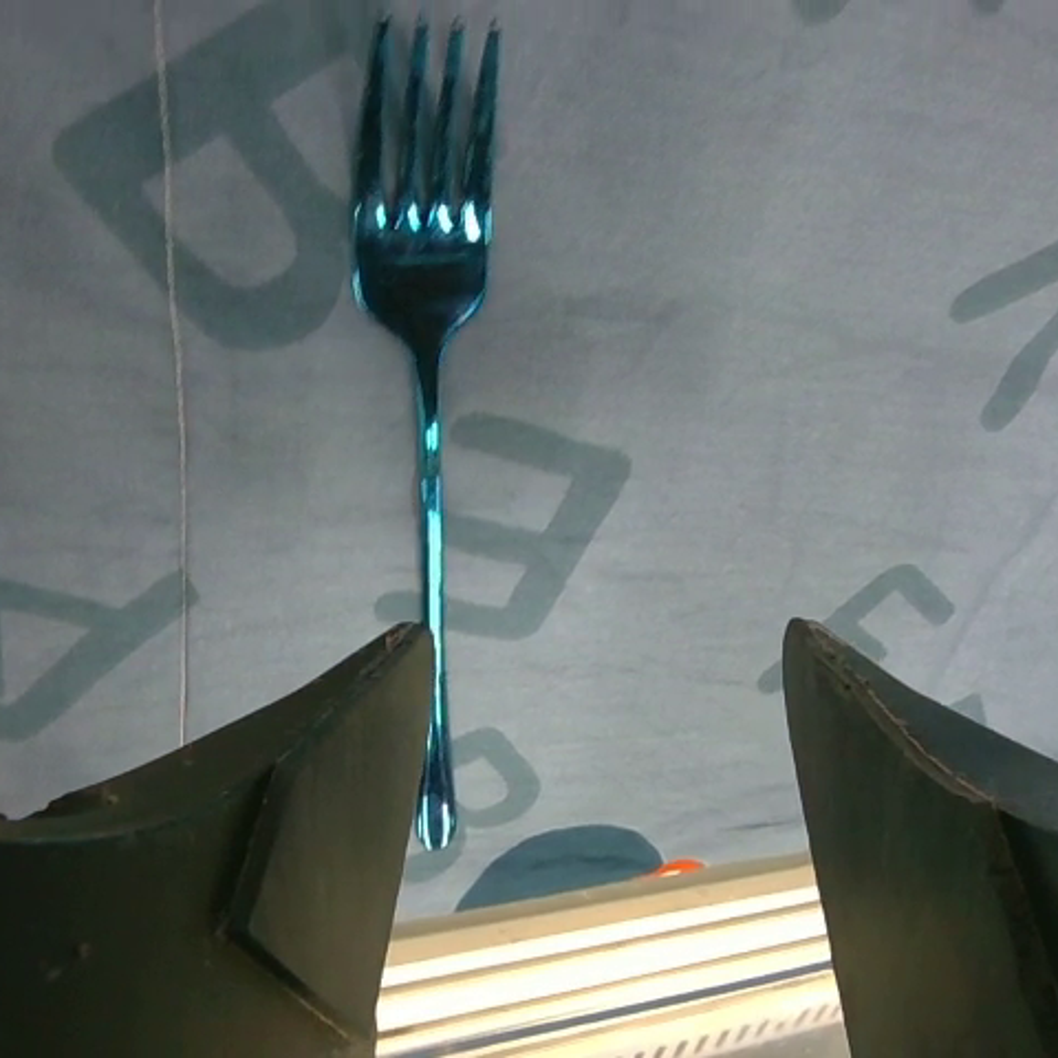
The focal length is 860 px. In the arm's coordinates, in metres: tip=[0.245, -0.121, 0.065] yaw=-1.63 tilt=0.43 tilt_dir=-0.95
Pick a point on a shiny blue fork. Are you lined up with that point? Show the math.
Shiny blue fork: pixel (424, 232)
Spot straight below the gripper: (530, 495)
Error right in the picture ≈ -0.017 m
Error up in the picture ≈ 0.059 m
Picture right, in the arm's axes = (cos(yaw), sin(yaw)) = (cos(-1.63), sin(-1.63)) = (-0.059, -0.998)
Picture up, in the arm's axes = (-sin(yaw), cos(yaw)) = (0.998, -0.059)
Move = error right * picture right + error up * picture up = -0.017 * (-0.059, -0.998) + 0.059 * (0.998, -0.059) = (0.060, 0.013) m
Target = tip + move = (0.245, -0.121) + (0.060, 0.013) = (0.305, -0.108) m
Length of the move = sqrt(0.060^2 + 0.013^2) = 0.061 m
Lined up (within 0.02 m)? 0.061 >= 0.02, so no
